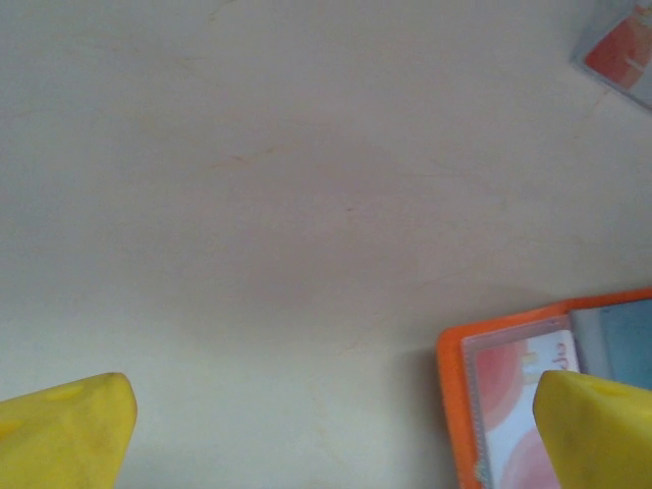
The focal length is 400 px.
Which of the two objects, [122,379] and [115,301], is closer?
[122,379]

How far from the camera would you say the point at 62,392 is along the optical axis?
8.1 centimetres

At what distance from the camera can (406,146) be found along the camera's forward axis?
0.588 ft

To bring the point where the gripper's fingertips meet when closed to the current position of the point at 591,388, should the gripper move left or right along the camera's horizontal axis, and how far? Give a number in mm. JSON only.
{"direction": "right", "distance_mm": 51}

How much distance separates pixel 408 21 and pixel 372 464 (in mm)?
196

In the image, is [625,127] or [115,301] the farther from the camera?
[625,127]

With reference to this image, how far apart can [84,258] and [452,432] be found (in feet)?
0.52

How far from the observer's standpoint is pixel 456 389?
15.3 cm

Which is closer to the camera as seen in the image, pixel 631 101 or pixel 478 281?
pixel 478 281

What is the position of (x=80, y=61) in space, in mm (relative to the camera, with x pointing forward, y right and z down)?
(166, -103, -76)

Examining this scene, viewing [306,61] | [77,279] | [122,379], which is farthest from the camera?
[306,61]

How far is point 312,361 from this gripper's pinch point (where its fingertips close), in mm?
70

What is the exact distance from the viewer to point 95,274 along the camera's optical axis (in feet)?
0.51

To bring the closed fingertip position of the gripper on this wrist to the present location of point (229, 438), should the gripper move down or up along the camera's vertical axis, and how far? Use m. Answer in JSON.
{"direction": "down", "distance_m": 0.041}

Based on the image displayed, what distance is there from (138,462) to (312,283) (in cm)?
9.4

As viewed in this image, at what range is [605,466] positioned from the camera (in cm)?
7.1

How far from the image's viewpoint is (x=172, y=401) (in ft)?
0.50

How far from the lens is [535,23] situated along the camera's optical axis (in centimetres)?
19.5

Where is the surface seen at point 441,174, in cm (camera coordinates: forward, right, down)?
(17.9, 5.2, -3.1)

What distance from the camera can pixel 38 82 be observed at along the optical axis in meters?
0.16

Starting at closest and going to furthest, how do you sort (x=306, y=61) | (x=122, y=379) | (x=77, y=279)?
(x=122, y=379) → (x=77, y=279) → (x=306, y=61)

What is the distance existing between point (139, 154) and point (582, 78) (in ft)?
0.69

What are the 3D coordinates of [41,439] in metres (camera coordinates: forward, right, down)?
(0.067, -0.048, 0.033)

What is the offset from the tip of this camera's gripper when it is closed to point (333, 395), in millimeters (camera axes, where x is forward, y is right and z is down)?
(68, 1, 26)

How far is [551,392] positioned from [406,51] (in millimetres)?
157

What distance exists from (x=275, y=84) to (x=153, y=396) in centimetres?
13.8

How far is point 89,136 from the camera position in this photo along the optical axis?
16.3cm
